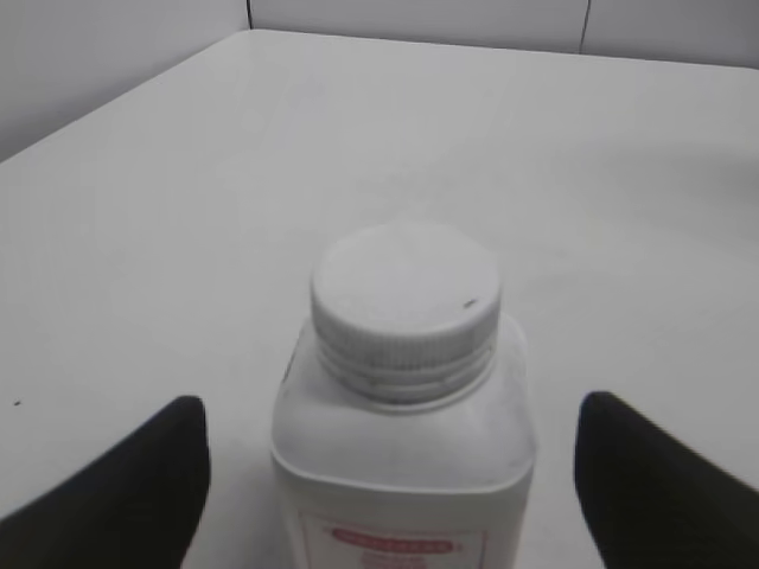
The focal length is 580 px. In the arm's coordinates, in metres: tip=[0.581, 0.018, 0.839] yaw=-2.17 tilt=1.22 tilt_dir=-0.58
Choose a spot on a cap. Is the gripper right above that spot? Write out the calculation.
Cap: at (403, 306)
Going straight down, the gripper lands at: (392, 437)
Error right in the image ≈ 0.003 m
Error up in the image ≈ 0.012 m
Image right, in the arm's axes = (cos(yaw), sin(yaw)) = (cos(-2.17), sin(-2.17)) = (-0.564, -0.826)
Image up, in the arm's axes = (-sin(yaw), cos(yaw)) = (0.826, -0.564)
Move = error right × image right + error up × image up = 0.003 × (-0.564, -0.826) + 0.012 × (0.826, -0.564) = (0.008, -0.009) m
Target = tip + move = (0.581, 0.018) + (0.008, -0.009) = (0.589, 0.009) m
Length of the move = √(0.008² + (-0.009)²) = 0.012 m
Lined up (within 0.02 m)? 0.012 < 0.02, so yes
